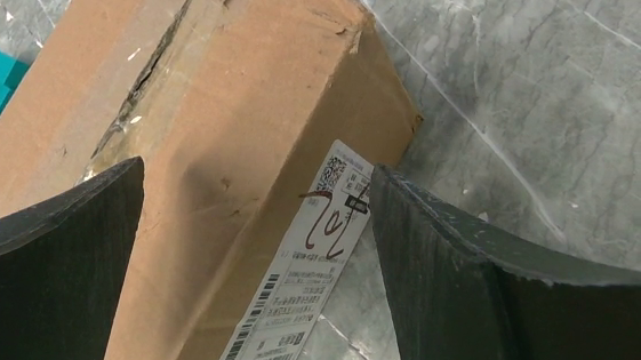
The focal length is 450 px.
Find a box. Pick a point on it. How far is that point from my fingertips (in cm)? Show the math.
Where the fingertips would meet: pixel (256, 172), depth: about 14.9 cm
Box: pixel (256, 94), depth: about 16.3 cm
Ahead = object depth - fingertip depth = 16.3 - 14.9 = 1.4 cm
Right of the fingertips: about 0.0 cm
Down from the fingertips: about -2.7 cm
Total distance = sqrt(ahead^2 + right^2 + down^2) = sqrt(1.4^2 + 0.0^2 + (-2.7)^2) = 3.0 cm
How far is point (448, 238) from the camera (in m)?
0.085
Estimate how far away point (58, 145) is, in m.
0.200
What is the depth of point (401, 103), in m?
0.208
